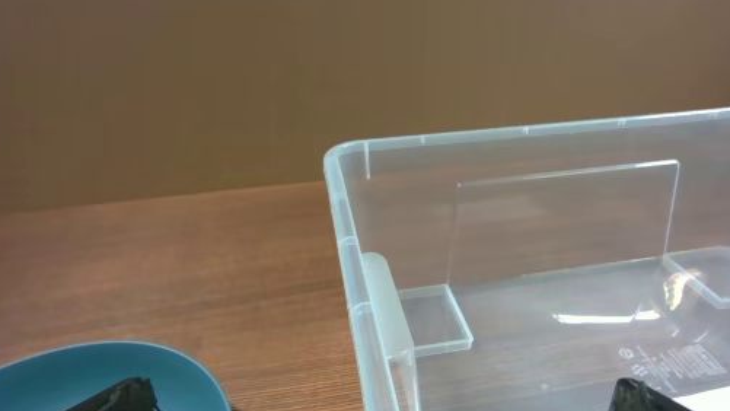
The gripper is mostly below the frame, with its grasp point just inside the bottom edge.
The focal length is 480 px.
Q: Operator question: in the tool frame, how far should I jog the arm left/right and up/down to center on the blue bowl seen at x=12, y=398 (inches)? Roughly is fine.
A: left by 9 in, then down by 6 in
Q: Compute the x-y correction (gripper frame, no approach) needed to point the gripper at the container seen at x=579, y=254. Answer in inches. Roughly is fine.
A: right by 7 in, then down by 5 in
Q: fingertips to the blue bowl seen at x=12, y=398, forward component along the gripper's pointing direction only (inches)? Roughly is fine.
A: 5 in
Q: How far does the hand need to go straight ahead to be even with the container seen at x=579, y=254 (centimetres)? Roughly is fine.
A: 29 cm
